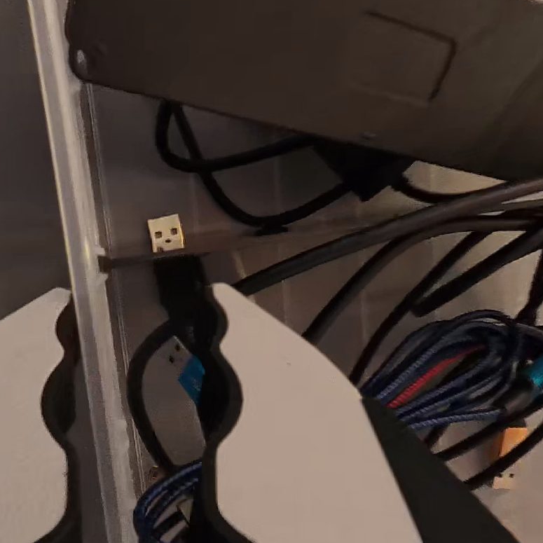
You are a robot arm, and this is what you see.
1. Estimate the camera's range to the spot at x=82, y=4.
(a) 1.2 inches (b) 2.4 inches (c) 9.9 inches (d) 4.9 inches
d
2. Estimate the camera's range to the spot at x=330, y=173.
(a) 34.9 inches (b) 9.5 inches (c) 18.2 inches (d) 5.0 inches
b
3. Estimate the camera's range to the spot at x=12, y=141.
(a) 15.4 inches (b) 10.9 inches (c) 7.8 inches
c
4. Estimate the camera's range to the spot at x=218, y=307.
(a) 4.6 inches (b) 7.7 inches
a
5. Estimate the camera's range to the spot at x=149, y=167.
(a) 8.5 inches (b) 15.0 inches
a
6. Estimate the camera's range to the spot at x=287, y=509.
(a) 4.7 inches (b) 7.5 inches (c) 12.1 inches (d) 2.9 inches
d
